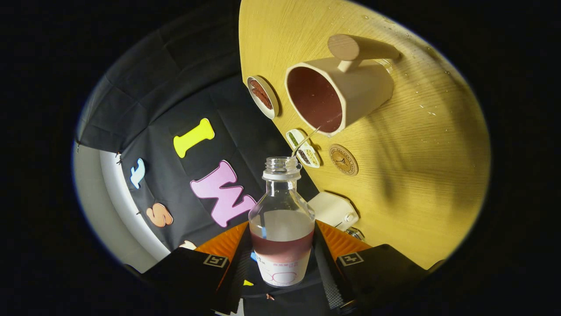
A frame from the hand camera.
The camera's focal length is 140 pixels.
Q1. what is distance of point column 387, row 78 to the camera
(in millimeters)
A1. about 80 millimeters

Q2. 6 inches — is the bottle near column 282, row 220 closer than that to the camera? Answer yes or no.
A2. yes

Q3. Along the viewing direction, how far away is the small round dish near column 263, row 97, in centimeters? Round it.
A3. about 47 centimeters

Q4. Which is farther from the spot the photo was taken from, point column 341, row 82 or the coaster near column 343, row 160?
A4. the coaster near column 343, row 160

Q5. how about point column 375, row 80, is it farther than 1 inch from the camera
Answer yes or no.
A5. yes

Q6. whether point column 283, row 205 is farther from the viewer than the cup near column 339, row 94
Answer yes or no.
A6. yes

